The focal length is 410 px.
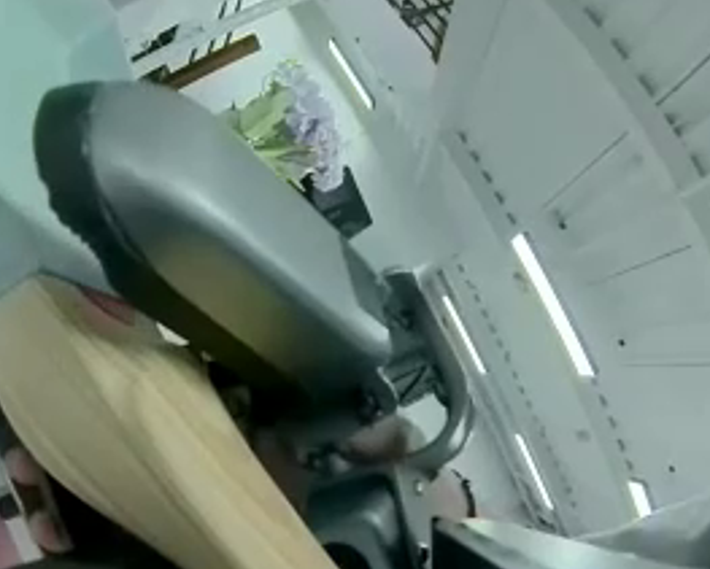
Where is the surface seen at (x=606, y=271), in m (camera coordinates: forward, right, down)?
(2.835, 1.888, -0.133)

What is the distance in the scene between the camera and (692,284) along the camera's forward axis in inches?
80.76

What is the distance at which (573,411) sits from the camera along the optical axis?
4.024 metres

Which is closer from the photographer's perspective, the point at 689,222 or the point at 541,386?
the point at 689,222

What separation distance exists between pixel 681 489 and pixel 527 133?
10.491 feet

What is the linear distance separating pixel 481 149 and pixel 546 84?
4.144 ft

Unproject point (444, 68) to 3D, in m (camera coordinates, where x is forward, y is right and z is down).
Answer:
(3.291, 0.756, -1.845)

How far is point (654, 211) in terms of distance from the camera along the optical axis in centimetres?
215.1

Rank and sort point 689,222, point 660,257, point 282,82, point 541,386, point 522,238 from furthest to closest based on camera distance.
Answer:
point 541,386 > point 522,238 > point 660,257 > point 689,222 > point 282,82

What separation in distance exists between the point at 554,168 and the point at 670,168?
1176 millimetres

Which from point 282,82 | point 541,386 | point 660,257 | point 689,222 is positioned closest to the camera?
point 282,82

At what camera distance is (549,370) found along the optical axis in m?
4.147

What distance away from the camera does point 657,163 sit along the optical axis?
6.034 feet

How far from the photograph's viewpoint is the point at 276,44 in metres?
4.685

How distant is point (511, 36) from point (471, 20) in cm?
32.3

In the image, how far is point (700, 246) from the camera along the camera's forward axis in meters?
1.762

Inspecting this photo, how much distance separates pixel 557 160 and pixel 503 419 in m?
3.307

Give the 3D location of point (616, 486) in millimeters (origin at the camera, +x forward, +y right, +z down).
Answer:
(3541, 2758, 2044)

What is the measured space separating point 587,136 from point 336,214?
2170 mm

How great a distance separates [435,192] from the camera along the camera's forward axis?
15.310 feet

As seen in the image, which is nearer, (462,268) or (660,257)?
(660,257)

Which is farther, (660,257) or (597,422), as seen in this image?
(597,422)

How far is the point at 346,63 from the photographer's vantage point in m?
4.808
